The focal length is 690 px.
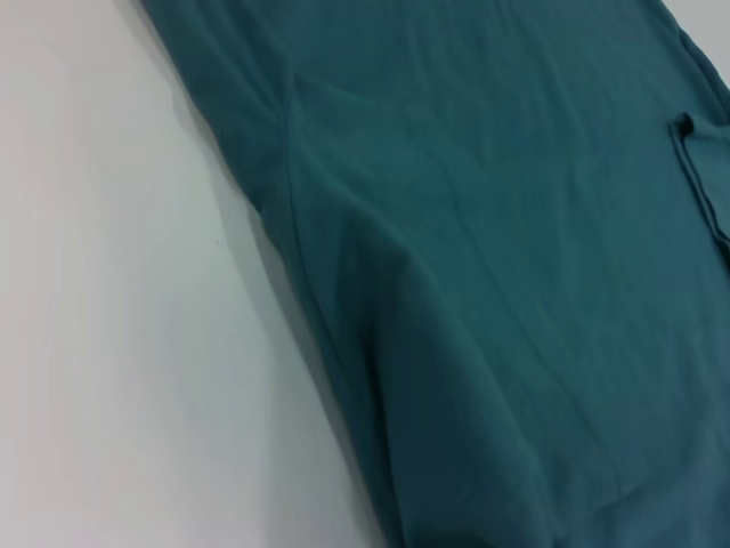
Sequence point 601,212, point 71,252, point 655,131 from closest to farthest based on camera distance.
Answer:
point 71,252, point 601,212, point 655,131

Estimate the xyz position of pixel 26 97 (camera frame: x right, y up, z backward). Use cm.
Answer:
(-10.6, 5.8, -22.6)

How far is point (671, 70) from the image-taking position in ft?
1.76

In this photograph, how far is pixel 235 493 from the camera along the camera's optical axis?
0.648 feet

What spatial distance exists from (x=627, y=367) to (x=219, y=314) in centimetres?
18.8

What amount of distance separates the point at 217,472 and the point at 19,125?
12.4 centimetres

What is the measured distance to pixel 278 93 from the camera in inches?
10.57

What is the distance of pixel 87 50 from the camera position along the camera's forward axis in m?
0.25

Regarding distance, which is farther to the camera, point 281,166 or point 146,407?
point 281,166

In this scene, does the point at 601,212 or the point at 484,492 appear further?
the point at 601,212

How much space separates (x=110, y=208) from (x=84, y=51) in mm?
66

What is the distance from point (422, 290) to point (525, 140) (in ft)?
0.55

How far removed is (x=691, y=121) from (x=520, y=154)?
0.19m

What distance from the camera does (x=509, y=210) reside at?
32.6 cm

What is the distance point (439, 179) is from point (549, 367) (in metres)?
0.09

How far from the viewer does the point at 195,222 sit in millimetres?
236

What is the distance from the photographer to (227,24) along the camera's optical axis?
0.28 m

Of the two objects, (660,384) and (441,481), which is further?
(660,384)

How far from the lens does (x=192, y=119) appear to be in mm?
258

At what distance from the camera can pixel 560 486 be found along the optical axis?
0.815 ft

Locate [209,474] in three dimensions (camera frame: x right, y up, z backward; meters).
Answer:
(-0.042, -0.055, -0.196)

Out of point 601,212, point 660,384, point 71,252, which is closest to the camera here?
point 71,252

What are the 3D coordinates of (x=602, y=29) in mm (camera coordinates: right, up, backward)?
(177, 181, -509)
